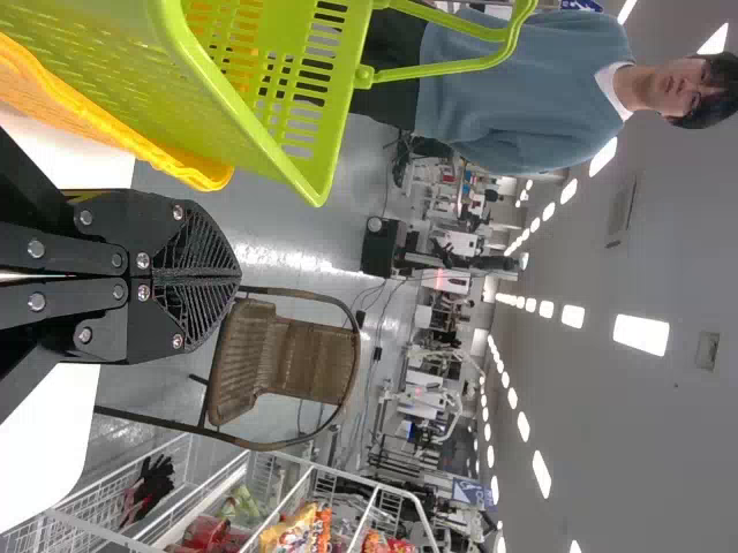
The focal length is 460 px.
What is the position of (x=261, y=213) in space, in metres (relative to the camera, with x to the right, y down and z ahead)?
(-0.600, -0.320, 2.415)

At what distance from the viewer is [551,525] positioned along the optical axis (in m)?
5.608

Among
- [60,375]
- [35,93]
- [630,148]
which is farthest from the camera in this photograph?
[630,148]

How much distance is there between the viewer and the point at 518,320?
356.22 inches

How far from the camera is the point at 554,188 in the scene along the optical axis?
27.021 ft

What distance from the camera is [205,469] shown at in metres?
2.300

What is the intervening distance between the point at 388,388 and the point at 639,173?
16.509 ft

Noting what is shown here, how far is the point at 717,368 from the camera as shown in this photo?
2908 mm

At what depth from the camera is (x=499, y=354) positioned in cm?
882.3

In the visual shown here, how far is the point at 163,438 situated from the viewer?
1897 millimetres

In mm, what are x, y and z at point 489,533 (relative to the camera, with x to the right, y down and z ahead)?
(1015, 2301, 3967)

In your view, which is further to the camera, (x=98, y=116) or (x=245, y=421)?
(x=245, y=421)

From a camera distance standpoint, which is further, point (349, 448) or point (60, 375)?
point (349, 448)

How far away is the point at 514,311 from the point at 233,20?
8900mm

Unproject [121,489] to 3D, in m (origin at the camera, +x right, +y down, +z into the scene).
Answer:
(-0.880, 0.754, 1.569)

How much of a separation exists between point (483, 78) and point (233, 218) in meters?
1.308

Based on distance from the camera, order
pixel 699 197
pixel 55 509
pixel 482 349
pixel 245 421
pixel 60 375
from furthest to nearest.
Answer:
pixel 482 349 → pixel 699 197 → pixel 245 421 → pixel 55 509 → pixel 60 375

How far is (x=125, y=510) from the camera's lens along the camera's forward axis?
1.530 m

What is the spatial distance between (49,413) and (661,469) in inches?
157.99

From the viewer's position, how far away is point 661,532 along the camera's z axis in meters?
3.188

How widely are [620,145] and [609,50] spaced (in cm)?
523.4

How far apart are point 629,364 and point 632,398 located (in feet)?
1.177
